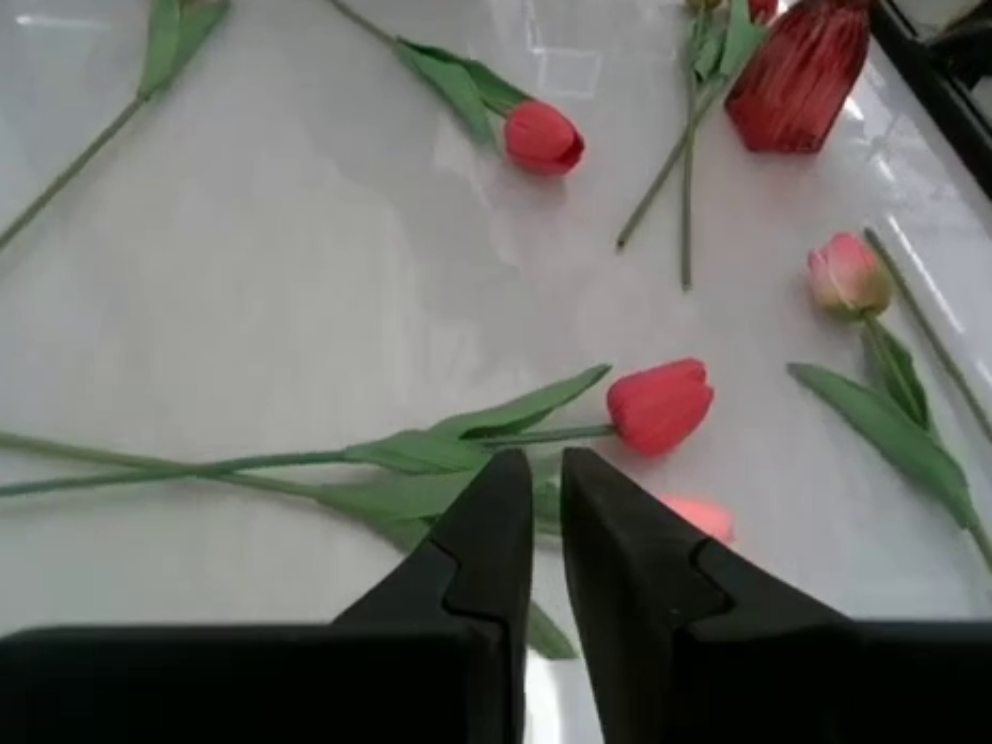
- Is the leaf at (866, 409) located at a straight-line distance of at most 15 inches from the gripper's fingertips?
- yep
- To get the leaf over to the red tulip at (663, 394), would it have to go right or left in the image?
- left
- Getting the red tulip at (663, 394) to the pink tulip at (847, 276) means moving it which way on screen, right or left?
- right
- I need the image direction: is the pink tulip at (847, 276) up or down from the leaf in this shot?
- up
